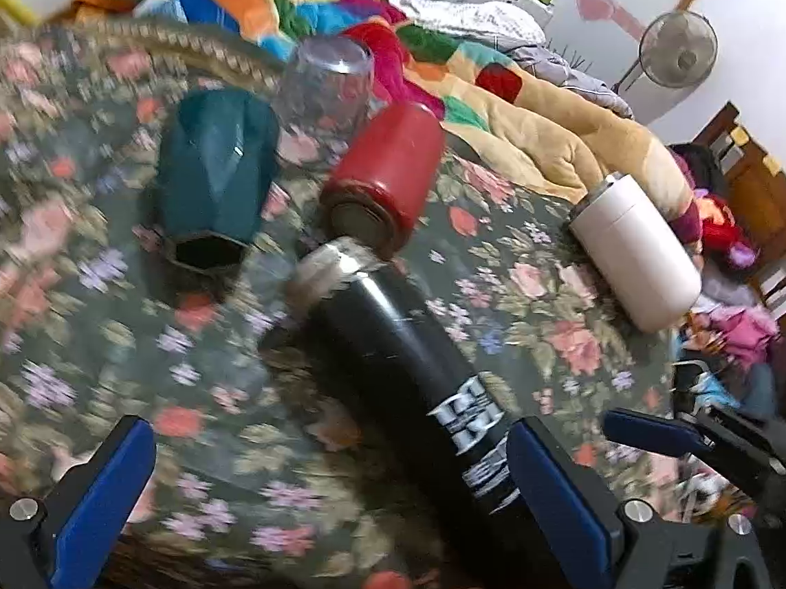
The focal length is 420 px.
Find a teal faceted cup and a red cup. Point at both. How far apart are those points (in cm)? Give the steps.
Teal faceted cup: pixel (213, 181), depth ≈ 19.1 cm
Red cup: pixel (385, 174), depth ≈ 22.6 cm
Offset across the image ≈ 8.7 cm
Depth offset = 22.6 - 19.1 = 3.5 cm
Straight-line distance = √(offset across the image² + depth offset²) = √(8.7² + 3.5²) = 9.4 cm
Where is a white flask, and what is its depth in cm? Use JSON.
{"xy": [636, 253], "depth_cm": 28.8}
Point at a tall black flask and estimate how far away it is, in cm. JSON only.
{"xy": [419, 387], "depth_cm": 16.9}
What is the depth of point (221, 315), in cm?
22.0
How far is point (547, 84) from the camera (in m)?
0.65
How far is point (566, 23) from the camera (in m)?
1.51
